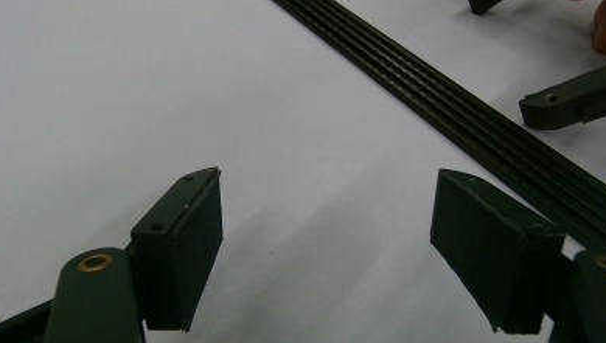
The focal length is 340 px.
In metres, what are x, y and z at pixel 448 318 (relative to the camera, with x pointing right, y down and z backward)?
(0.050, 0.051, -0.115)

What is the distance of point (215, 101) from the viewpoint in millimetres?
149

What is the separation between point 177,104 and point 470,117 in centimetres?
13.2

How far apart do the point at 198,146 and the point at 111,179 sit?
35mm

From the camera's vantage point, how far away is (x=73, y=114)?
139 mm

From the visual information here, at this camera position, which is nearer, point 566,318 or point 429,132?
point 566,318

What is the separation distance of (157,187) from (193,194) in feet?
0.178

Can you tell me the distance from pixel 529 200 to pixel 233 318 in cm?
12.5

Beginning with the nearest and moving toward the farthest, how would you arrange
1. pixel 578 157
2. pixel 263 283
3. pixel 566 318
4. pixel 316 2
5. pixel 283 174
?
1. pixel 566 318
2. pixel 263 283
3. pixel 283 174
4. pixel 578 157
5. pixel 316 2

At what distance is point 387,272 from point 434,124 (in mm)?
73

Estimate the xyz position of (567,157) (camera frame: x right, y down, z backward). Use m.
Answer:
(0.123, -0.006, -0.156)

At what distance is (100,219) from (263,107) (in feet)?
0.256

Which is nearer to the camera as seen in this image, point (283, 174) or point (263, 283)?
point (263, 283)

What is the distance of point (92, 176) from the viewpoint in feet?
0.415

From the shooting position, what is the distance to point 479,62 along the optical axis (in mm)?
181

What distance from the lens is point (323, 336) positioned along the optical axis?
0.109m

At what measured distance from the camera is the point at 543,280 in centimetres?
6.6

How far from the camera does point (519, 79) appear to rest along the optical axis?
178mm

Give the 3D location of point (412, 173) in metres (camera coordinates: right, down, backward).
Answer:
(0.046, 0.001, -0.142)

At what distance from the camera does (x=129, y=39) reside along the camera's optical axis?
0.162 metres

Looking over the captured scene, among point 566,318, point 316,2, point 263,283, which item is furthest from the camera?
point 316,2

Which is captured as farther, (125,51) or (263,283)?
(125,51)

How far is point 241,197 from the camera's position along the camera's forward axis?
0.423 ft
